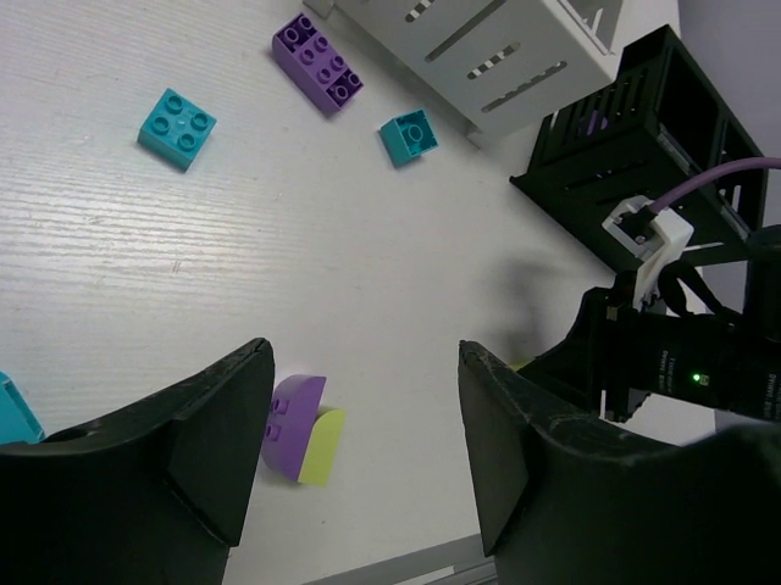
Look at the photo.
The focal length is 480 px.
- In 'from the camera, the purple lego @ (x=305, y=54) is on the ___ of the cyan lego @ (x=177, y=127)', which option is correct, left or right?
- Right
- Which sits closer to the frame's left border: the purple lego @ (x=305, y=54) or the cyan lego @ (x=177, y=127)?
- The cyan lego
